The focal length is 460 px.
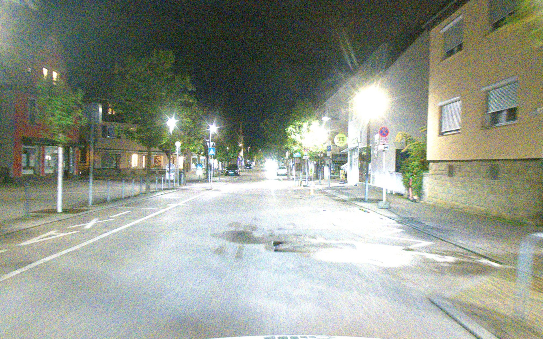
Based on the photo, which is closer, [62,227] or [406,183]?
[62,227]

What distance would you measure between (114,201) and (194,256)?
12329mm

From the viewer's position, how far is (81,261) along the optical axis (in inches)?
298

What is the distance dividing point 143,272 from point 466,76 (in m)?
14.2

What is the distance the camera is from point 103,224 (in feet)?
39.8

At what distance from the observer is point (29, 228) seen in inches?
421

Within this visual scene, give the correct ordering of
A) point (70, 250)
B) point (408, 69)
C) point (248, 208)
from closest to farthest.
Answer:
point (70, 250)
point (248, 208)
point (408, 69)

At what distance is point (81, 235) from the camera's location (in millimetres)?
10213

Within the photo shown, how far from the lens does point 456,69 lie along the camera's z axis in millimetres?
17523

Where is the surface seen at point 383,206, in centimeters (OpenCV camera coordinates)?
(416, 146, 1765)

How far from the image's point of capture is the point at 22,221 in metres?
12.0

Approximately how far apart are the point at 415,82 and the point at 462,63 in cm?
1076

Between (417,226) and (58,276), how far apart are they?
8808 millimetres

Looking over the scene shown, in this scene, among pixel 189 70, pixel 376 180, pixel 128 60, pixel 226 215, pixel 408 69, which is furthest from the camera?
pixel 376 180

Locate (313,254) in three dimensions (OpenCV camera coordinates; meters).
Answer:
(0.67, 1.51, 8.23)

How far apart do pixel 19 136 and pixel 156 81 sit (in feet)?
50.4

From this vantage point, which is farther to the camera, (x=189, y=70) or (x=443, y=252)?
(x=189, y=70)

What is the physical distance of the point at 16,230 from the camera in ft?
33.9

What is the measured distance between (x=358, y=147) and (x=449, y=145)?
18.1 meters

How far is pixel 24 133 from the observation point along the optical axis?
32442 mm

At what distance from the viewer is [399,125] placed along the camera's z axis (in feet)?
90.8

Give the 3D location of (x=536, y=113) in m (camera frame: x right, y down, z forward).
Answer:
(7.03, -1.36, 12.31)
